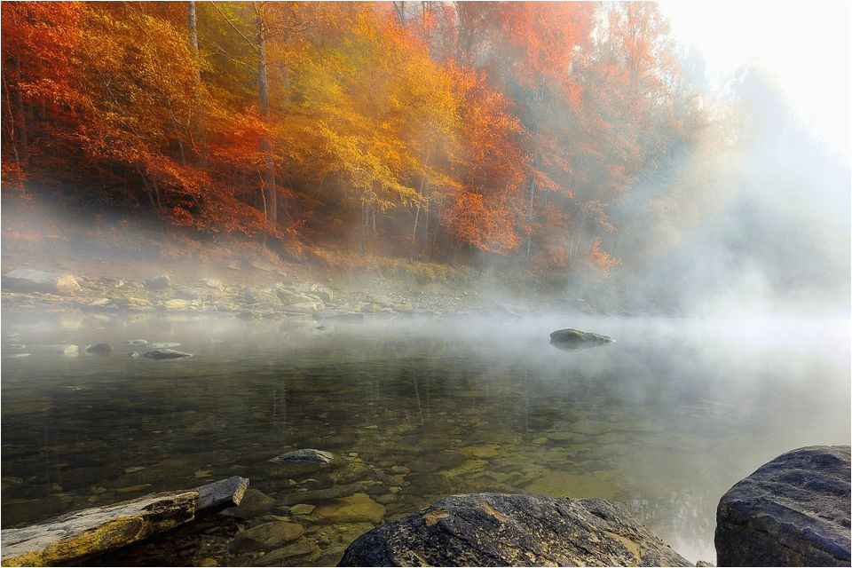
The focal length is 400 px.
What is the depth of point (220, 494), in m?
2.92
